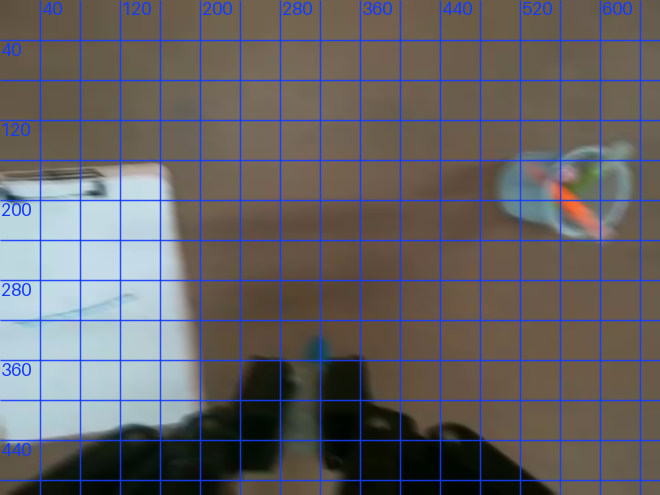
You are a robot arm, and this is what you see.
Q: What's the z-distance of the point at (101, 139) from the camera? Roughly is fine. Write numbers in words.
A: forty-one centimetres
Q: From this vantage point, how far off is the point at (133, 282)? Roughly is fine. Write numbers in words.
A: forty-four centimetres
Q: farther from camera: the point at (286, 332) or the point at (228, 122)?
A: the point at (286, 332)
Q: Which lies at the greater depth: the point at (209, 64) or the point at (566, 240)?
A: the point at (566, 240)
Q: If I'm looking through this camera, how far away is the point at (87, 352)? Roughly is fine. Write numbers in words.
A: forty-five centimetres
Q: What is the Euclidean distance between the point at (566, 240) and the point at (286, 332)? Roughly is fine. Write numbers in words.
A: thirty-eight centimetres
